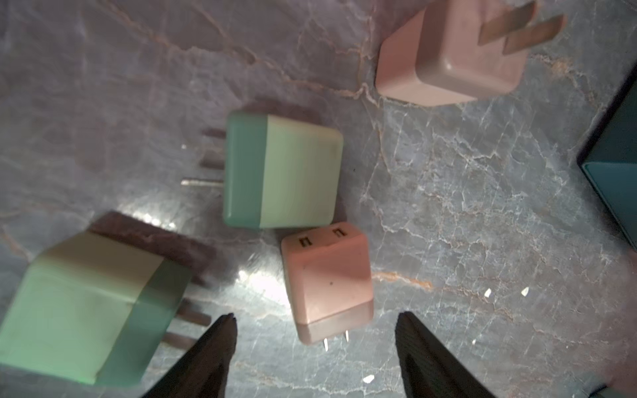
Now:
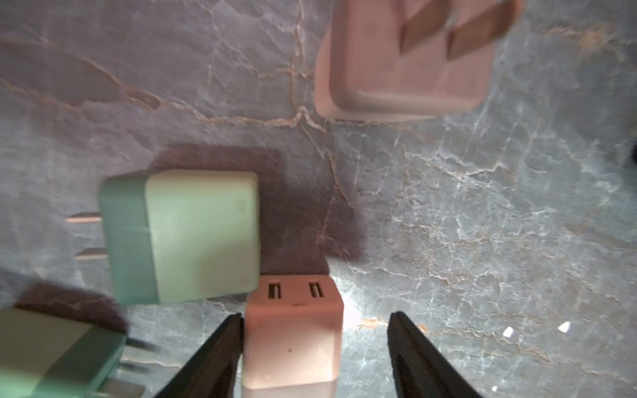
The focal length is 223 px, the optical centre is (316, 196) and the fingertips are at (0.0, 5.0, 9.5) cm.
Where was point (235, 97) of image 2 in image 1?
[315, 66]
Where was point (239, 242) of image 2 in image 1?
[327, 180]
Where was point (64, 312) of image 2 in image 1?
[137, 243]
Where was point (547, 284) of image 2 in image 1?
[517, 255]
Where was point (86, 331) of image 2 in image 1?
[162, 260]
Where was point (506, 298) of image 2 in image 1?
[489, 263]
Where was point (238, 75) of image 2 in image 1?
[320, 48]
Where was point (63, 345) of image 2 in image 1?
[150, 266]
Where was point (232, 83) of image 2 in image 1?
[315, 54]
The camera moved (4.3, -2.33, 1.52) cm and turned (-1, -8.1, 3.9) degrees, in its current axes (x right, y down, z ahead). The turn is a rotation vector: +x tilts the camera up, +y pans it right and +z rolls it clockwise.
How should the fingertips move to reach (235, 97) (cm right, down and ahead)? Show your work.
In image 1: (315, 66)
Lens distortion: small
Corrected for the turn = (315, 66) rotated by (1, 8.1, -3.9) degrees = (338, 59)
Shift in x = 338 - 235 = 103 px
Pixels from centre = 338 - 316 = 22 px
Depth = (focal length × move right - pixels from centre × move ahead) / shift = (223 × 4.3 - 22 × 1.52) / 103 = (958.9 - 33.44) / 103 = 925.46 / 103 = 9.0 cm
Right of the camera ≈ -3.2 cm
Down from the camera ≈ -3.7 cm
Offset = (right, down, depth) - fingertips = (-3.2, -3.7, 9.0) - (0.0, 5.0, 9.5) = (-3.2, -8.7, -0.5) cm
Would closing now pinch that exact spot? no
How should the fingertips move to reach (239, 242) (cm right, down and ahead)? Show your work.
In image 1: (327, 180)
Lens distortion: small
Corrected for the turn = (327, 180) rotated by (1, 8.1, -3.9) degrees = (358, 174)
Shift in x = 358 - 239 = 119 px
Pixels from centre = 358 - 316 = 42 px
Depth = (focal length × move right - pixels from centre × move ahead) / shift = (223 × 4.3 - 42 × 1.52) / 119 = (958.9 - 63.84) / 119 = 895.06 / 119 = 7.5 cm
Right of the camera ≈ -2.6 cm
Down from the camera ≈ 1.4 cm
Offset = (right, down, depth) - fingertips = (-2.6, 1.4, 7.5) - (0.0, 5.0, 9.5) = (-2.6, -3.6, -2.0) cm
Would closing now pinch that exact spot? no
